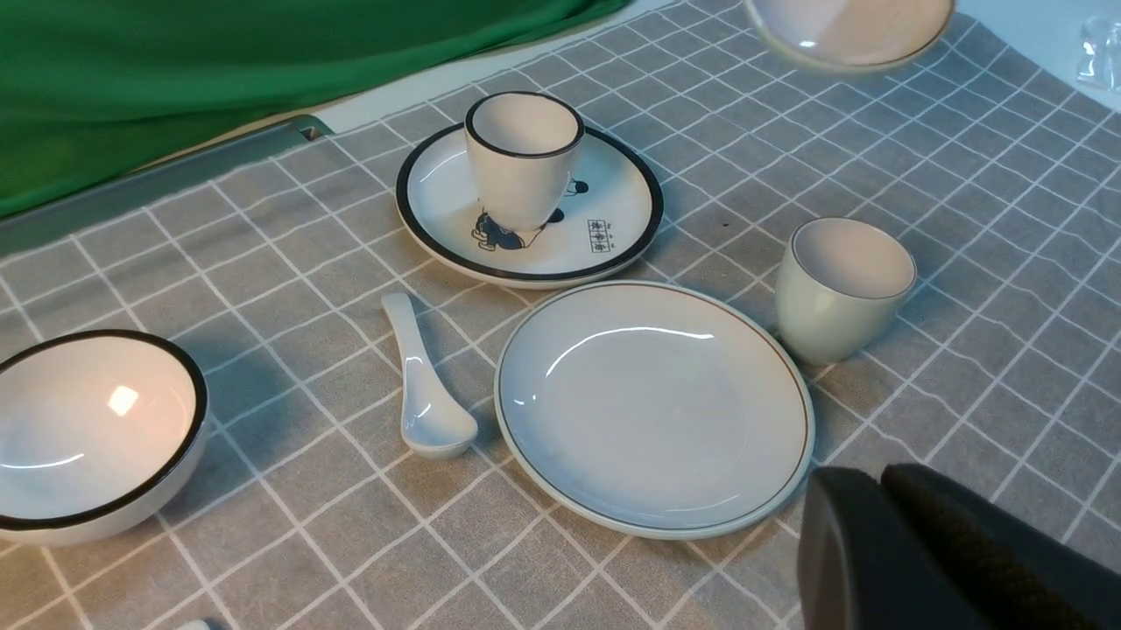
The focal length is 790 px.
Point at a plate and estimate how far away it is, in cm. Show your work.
Position in the image: (652, 395)
Opposite edges: (496, 371), (812, 450)
Apparent span = sqrt((812 - 496)^2 + (450 - 371)^2) = 326 px
Real span: about 18.1 cm
Distance = focal length * real span / apparent span = 790 * 18.1 / 326 = 43.9 cm
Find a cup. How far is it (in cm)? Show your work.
Position in the image: (523, 128)
Opposite edges: (525, 92), (525, 230)
Apparent span = 230 - 92 = 138 px
Real span: about 9.2 cm
Distance = focal length * real span / apparent span = 790 * 9.2 / 138 = 52.7 cm
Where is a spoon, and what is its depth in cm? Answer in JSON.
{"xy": [438, 423], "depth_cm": 43.5}
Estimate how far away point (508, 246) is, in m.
0.55
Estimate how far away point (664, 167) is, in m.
0.64
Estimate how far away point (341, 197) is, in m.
0.57
